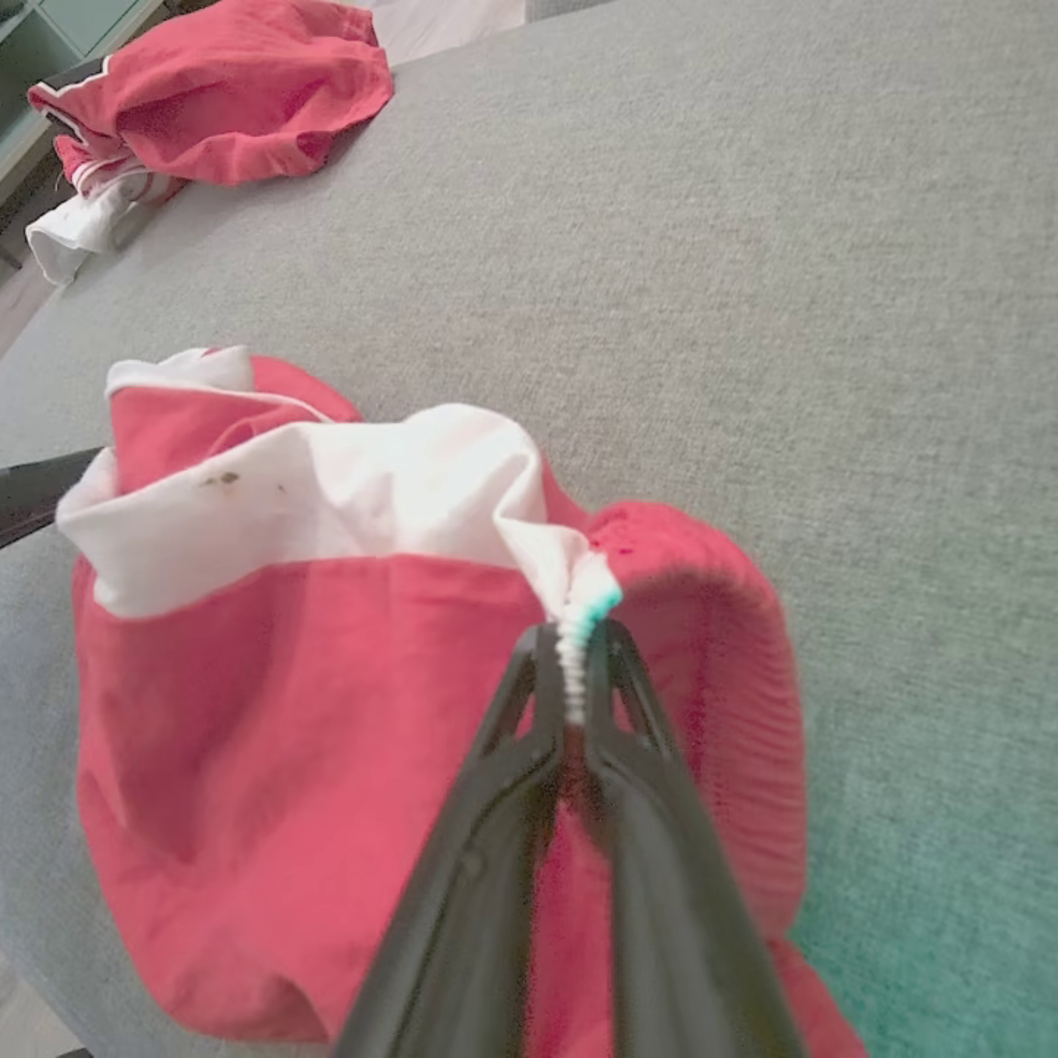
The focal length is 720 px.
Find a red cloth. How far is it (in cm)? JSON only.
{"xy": [221, 100], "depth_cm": 35.6}
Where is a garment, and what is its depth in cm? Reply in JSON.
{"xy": [325, 563], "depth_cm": 15.2}
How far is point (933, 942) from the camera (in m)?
0.119
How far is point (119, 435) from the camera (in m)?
0.170
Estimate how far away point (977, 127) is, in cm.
18.3
